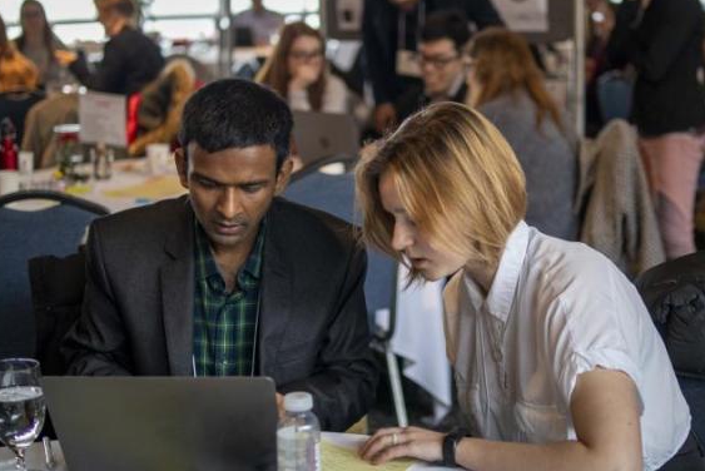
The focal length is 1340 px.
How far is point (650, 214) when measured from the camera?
14.4 feet

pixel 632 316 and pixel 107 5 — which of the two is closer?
pixel 632 316

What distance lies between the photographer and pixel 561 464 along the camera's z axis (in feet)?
5.87

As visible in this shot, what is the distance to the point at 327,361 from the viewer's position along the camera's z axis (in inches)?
95.8

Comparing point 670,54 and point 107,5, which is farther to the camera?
point 107,5

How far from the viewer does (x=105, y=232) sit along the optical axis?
93.1 inches

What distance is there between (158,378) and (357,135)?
3.65m

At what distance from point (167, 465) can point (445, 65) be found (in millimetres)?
3501

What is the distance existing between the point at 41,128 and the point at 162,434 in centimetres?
399

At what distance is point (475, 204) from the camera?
191 cm

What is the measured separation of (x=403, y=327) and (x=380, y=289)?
0.52 ft

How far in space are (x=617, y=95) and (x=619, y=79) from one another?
0.12 meters

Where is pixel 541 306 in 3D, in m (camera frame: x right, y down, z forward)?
(0.27, 0.10, 1.93)

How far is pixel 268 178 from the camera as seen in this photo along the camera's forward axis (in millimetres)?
2288

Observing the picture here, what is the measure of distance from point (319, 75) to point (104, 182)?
1458 millimetres

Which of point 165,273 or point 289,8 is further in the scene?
point 289,8

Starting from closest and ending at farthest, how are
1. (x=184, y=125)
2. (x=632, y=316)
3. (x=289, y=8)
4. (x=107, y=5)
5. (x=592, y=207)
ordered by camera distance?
1. (x=632, y=316)
2. (x=184, y=125)
3. (x=592, y=207)
4. (x=107, y=5)
5. (x=289, y=8)

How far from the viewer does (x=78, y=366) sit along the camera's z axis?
2.36m

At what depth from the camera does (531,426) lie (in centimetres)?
197

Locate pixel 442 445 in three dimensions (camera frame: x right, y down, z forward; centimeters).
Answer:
(13, 30, 192)

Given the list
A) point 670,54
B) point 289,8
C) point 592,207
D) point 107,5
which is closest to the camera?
point 592,207

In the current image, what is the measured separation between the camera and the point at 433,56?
5206 mm

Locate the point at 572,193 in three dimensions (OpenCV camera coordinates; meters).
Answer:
(0.75, -0.14, 4.52)
